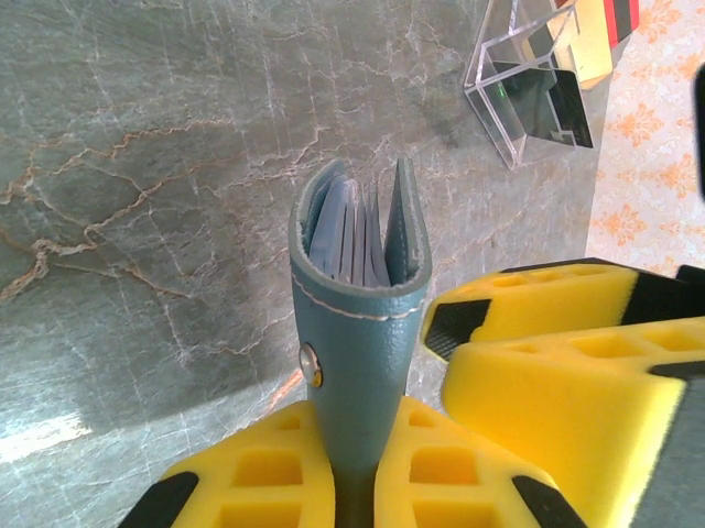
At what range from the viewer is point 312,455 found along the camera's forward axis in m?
0.069

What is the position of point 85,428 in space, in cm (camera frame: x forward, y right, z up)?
(12.3, -7.5, -4.7)

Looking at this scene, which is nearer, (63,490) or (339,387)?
(339,387)

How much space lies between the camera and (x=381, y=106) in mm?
205

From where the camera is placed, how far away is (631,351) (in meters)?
0.081

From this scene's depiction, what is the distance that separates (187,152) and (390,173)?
0.111 meters

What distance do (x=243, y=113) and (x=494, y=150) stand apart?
22.1 cm

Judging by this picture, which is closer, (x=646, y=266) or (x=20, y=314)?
(x=20, y=314)

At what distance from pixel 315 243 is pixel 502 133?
0.898 ft

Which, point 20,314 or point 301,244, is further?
point 20,314

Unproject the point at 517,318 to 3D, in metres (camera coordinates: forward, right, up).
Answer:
(0.126, 0.050, -0.016)

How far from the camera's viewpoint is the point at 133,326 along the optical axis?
129 mm

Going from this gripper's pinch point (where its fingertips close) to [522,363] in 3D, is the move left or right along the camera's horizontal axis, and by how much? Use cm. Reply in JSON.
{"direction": "right", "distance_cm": 3.2}

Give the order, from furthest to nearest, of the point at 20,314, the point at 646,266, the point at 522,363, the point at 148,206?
the point at 646,266 → the point at 148,206 → the point at 20,314 → the point at 522,363

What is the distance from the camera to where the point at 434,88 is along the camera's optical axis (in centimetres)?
24.0

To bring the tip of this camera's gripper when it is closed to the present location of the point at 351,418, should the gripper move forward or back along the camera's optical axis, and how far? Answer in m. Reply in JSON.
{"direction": "back", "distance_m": 0.032}

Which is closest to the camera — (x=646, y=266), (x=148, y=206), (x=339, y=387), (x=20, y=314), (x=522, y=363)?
(x=339, y=387)

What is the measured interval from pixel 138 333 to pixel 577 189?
1.769ft

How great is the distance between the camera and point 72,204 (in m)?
0.112

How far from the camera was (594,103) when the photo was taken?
1.773 feet

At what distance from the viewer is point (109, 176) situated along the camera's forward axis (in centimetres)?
11.8

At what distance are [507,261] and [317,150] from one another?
0.813ft

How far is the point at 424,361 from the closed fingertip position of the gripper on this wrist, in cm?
19.5

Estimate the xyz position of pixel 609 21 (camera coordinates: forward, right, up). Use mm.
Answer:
(293, 179, 167)

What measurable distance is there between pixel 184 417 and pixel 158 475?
0.79 inches

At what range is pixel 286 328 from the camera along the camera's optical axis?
179 millimetres

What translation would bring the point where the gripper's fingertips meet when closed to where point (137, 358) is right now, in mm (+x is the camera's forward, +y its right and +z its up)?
(38, -65, 6)
